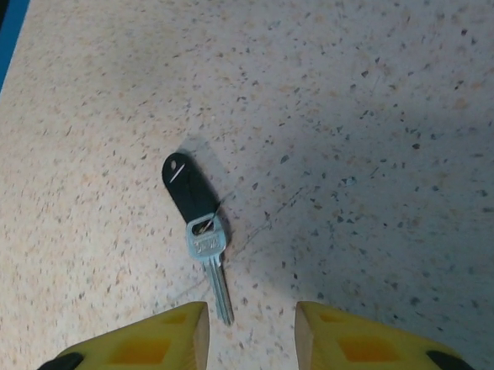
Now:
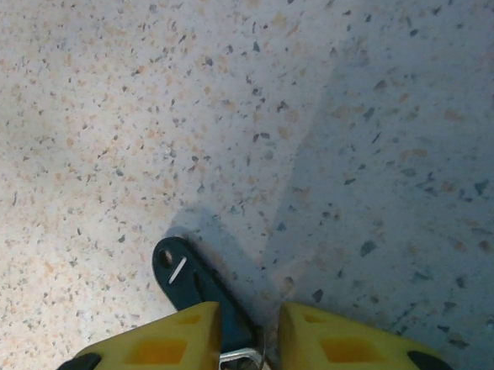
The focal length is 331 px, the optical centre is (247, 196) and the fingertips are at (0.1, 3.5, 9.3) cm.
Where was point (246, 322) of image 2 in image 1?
[212, 202]
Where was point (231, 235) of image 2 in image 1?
[214, 153]
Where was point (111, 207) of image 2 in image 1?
[141, 137]
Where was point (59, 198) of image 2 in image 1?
[104, 130]
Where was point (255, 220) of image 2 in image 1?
[229, 145]
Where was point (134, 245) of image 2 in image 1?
[151, 161]
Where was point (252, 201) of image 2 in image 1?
[230, 133]
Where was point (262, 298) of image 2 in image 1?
[224, 189]
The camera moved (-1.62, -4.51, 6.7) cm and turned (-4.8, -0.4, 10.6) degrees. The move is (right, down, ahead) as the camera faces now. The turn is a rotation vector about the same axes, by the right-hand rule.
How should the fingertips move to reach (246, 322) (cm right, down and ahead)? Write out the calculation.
In image 1: (212, 202)
Lens distortion: small
With the camera's turn undone = (212, 202) rotated by (4.8, 0.4, -10.6) degrees = (213, 181)
Shift in y = 181 - 322 = -141 px
Pixels from centre = 181 - 196 = -15 px
Depth = (focal length · move down - pixels from centre · move ahead) / shift = (331 · (-4.51) - (-15) · 6.7) / (-141) = (-1492.81 - (-100.5)) / (-141) = -1392.31 / (-141) = 9.9 cm
Right of the camera = (x - centre x) · depth / focal length = (246 - 247) · 9.9 / 331 = 0.0 cm
Down from the camera = (y - centre y) · depth / focal length = (322 - 196) · 9.9 / 331 = 3.8 cm
Offset = (right, down, depth) - fingertips = (0.0, 3.8, 9.9) - (0.1, 3.5, 9.3) = (-0.1, 0.3, 0.6) cm
If I closed now, would that point be between the fingertips? yes
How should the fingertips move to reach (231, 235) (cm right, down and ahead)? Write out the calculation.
In image 1: (214, 153)
Lens distortion: small
With the camera's turn undone = (214, 153) rotated by (4.8, 0.4, -10.6) degrees = (206, 131)
Shift in y = 131 - 235 = -104 px
Pixels from centre = 131 - 196 = -65 px
Depth = (focal length · move down - pixels from centre · move ahead) / shift = (331 · (-4.51) - (-65) · 6.7) / (-104) = (-1492.81 - (-435.5)) / (-104) = -1057.31 / (-104) = 10.2 cm
Right of the camera = (x - centre x) · depth / focal length = (231 - 247) · 10.2 / 331 = -0.5 cm
Down from the camera = (y - centre y) · depth / focal length = (235 - 196) · 10.2 / 331 = 1.2 cm
Offset = (right, down, depth) - fingertips = (-0.5, 1.2, 10.2) - (0.1, 3.5, 9.3) = (-0.6, -2.3, 0.9) cm
If I closed now, would that point be between the fingertips? no
